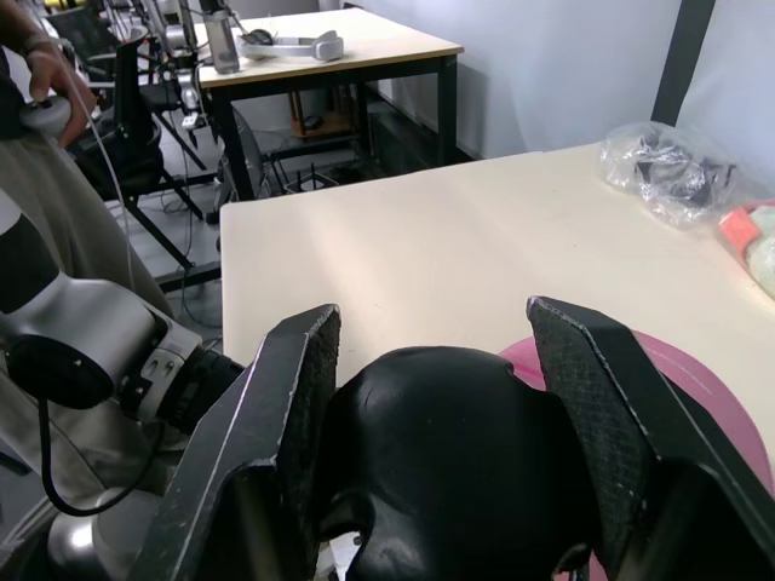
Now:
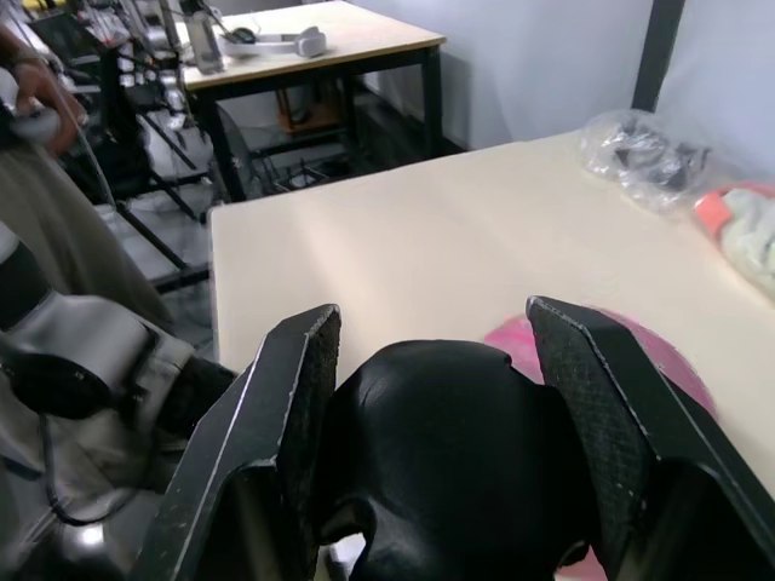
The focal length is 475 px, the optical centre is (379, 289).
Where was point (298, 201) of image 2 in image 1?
[309, 202]
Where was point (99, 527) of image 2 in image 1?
[90, 528]
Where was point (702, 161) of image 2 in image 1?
[727, 177]
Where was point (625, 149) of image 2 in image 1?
[647, 162]
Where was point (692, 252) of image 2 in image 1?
[716, 269]
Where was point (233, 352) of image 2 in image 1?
[237, 351]
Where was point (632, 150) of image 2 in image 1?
[654, 164]
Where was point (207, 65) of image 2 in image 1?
[224, 65]
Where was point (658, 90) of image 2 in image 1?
[680, 104]
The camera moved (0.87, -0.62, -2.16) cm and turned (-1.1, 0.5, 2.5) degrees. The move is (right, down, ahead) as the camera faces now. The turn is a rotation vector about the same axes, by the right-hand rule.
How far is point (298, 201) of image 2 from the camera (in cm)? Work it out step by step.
Match in image 1: (309, 202)
Lens distortion: small
Without the rotation = (309, 202) rotated by (1.1, -0.5, -2.5) degrees = (301, 196)
Parallax in y = 196 - 201 = -5 px, too small to triangulate
Depth by eye ≈ 81.4 cm
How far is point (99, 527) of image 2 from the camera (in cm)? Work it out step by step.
Match in image 1: (90, 528)
Lens distortion: small
Without the rotation = (90, 528) rotated by (1.1, -0.5, -2.5) degrees = (98, 530)
Parallax in y = 530 - 527 = 3 px, too small to triangulate
Depth by eye ≈ 37.2 cm
